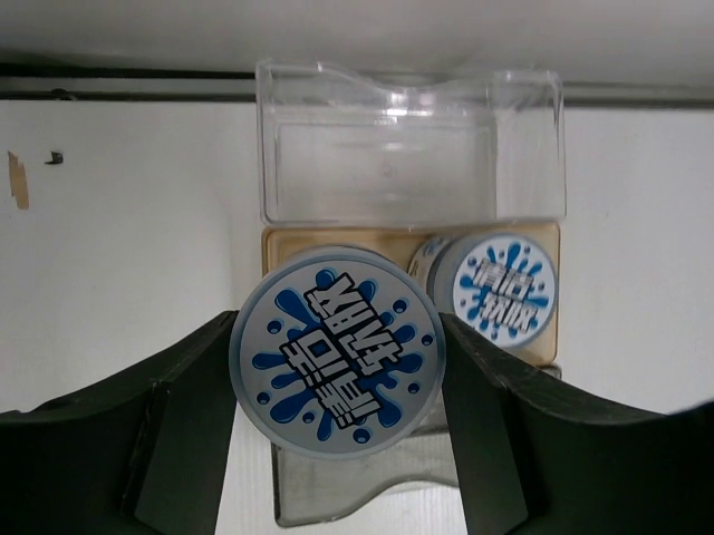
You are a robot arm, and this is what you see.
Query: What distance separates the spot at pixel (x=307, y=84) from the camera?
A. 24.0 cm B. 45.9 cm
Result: A
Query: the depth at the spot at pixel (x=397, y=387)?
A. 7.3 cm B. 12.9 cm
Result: B
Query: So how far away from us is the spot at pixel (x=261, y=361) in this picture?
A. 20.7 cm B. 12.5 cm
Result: B
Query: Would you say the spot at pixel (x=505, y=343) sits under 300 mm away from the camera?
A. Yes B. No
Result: A
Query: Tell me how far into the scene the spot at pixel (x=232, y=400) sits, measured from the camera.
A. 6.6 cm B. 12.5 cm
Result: B
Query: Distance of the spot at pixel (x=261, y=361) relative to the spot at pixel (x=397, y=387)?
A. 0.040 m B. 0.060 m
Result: A
